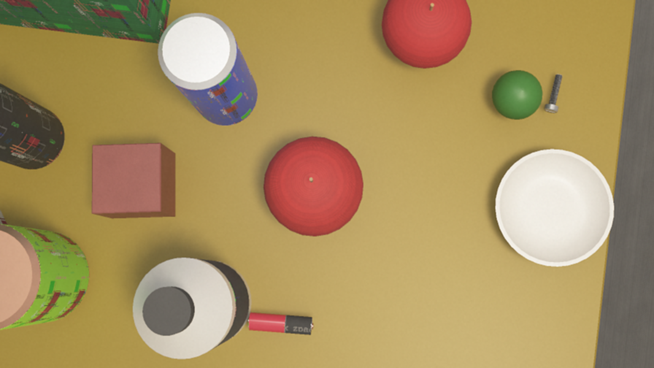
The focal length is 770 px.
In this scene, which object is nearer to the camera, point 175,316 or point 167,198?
point 175,316

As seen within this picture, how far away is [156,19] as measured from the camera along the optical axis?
2.044 ft

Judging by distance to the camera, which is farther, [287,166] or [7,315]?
[287,166]

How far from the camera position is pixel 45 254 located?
1.791ft

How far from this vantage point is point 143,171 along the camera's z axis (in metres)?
0.588

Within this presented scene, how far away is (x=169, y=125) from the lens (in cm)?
64.6

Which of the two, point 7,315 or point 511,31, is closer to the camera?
point 7,315

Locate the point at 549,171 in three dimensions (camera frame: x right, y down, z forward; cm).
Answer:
(18.1, -1.0, 62.9)

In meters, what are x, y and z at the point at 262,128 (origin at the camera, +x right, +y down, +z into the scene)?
(-0.054, -0.046, 0.644)

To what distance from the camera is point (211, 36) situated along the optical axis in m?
0.516

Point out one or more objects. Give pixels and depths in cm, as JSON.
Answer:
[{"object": "cube", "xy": [133, 180], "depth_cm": 58.8}, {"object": "bottle", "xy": [190, 307], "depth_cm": 47.6}, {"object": "bolt", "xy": [554, 96], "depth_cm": 63.3}, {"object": "ball", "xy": [517, 94], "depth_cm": 60.3}]

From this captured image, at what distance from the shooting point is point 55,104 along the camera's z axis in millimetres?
651

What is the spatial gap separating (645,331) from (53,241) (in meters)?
0.808

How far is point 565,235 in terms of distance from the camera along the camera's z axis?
624 mm

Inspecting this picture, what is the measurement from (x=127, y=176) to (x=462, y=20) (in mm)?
283

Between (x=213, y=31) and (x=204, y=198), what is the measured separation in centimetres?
16.9

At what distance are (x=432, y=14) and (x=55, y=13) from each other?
0.964 feet

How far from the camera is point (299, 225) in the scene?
579 mm
